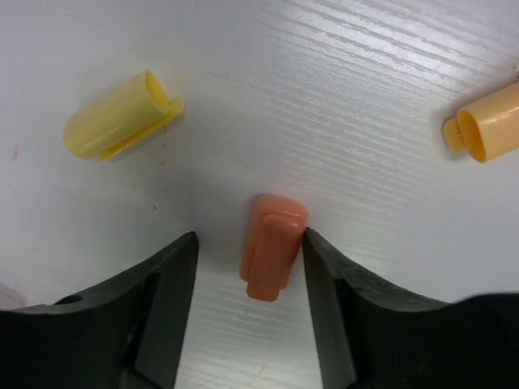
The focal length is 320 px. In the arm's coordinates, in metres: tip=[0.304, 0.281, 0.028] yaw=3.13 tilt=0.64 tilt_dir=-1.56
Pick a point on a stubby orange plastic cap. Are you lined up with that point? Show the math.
Stubby orange plastic cap: at (272, 253)
Going straight down, the gripper lands at: (249, 238)
Gap right in the image: about 0.010 m
Gap up in the image: about -0.004 m
Image right, in the arm's axes = (cos(yaw), sin(yaw)) = (cos(3.13), sin(3.13)) = (-1.000, 0.012)
Image up, in the arm's axes = (-sin(yaw), cos(yaw)) = (-0.012, -1.000)
Move = gap right * image right + gap up * image up = 0.010 * (-1.000, 0.012) + (-0.004) * (-0.012, -1.000) = (-0.010, 0.004) m
Goal = tip + move = (0.304, 0.281) + (-0.010, 0.004) = (0.294, 0.285) m
Distance to move = sqrt((-0.010)^2 + 0.004^2) = 0.011 m
Lined up (within 0.02 m)? 0.011 < 0.02, so yes
